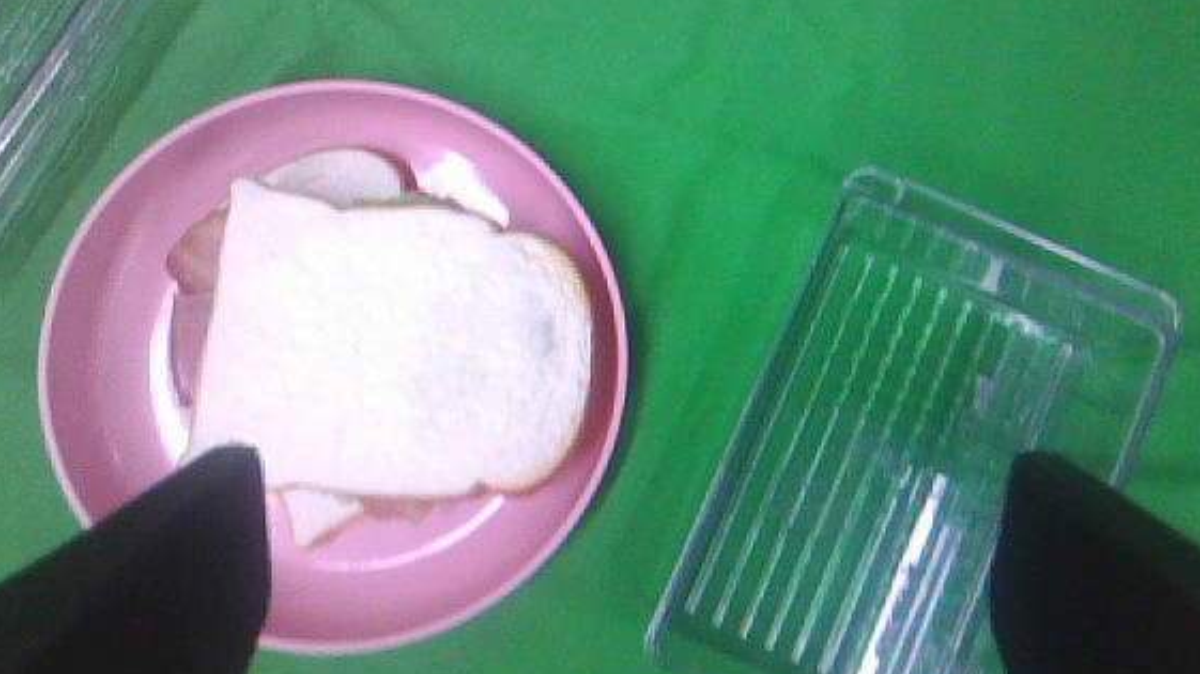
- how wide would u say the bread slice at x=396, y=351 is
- 128 mm
